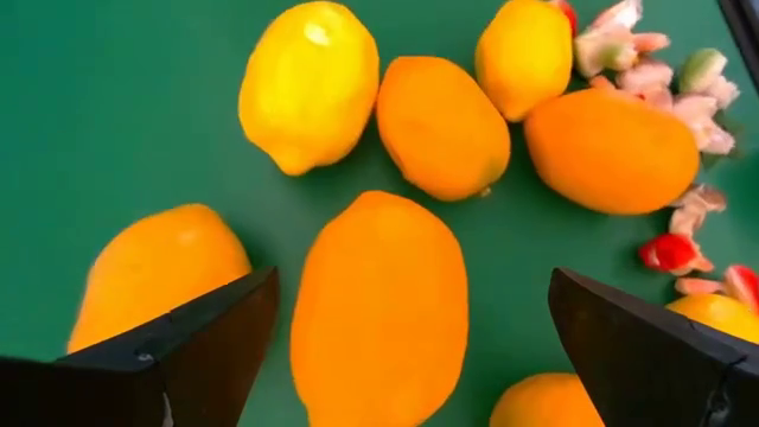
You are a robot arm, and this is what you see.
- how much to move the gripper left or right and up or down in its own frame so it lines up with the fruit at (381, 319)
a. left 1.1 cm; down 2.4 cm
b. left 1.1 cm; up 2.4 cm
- a.
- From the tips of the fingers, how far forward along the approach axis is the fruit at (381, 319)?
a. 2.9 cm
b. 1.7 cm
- b.
